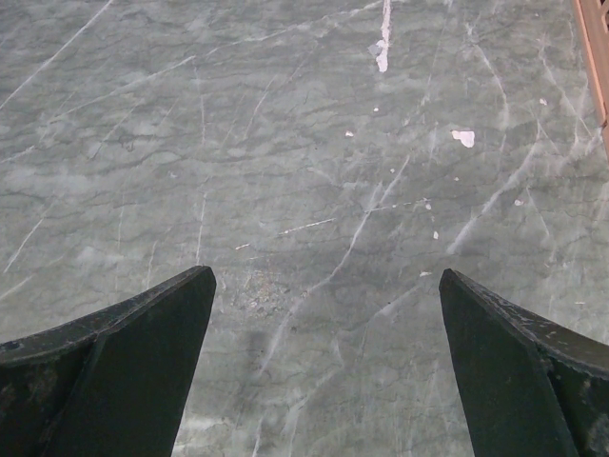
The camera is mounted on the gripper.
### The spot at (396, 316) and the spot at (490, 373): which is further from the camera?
The spot at (396, 316).

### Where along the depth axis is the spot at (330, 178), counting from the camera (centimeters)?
21.7 cm.

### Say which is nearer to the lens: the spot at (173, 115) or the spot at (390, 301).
The spot at (390, 301).

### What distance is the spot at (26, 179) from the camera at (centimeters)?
23.8 cm.

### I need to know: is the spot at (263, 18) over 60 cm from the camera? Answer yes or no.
No.

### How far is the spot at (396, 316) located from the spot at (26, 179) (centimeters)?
21.2 cm.

